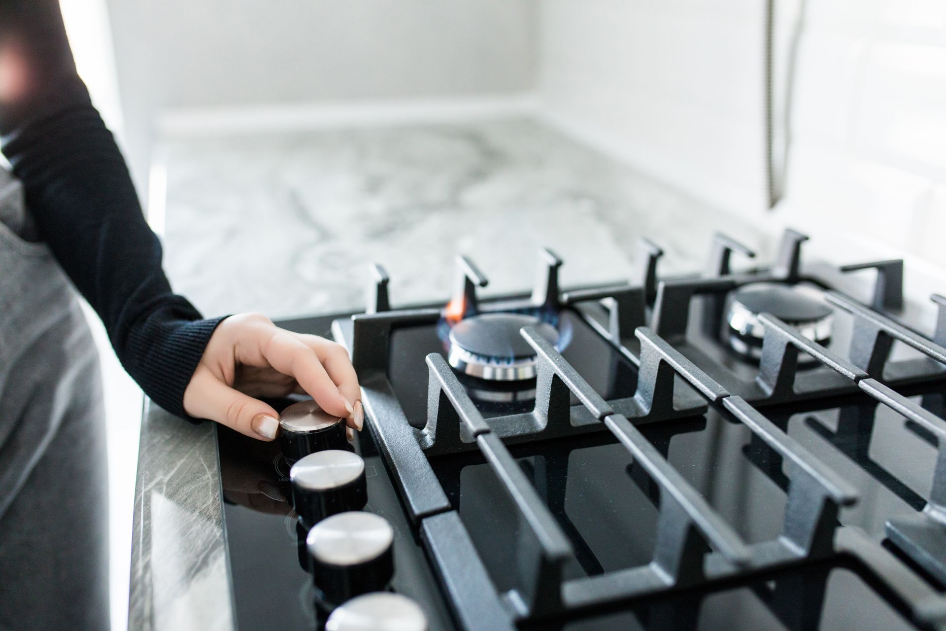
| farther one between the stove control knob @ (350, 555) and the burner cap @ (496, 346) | the burner cap |
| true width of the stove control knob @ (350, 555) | 4.5cm |
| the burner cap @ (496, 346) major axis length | 7.2cm |
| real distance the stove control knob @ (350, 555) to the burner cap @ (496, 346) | 24.4cm |
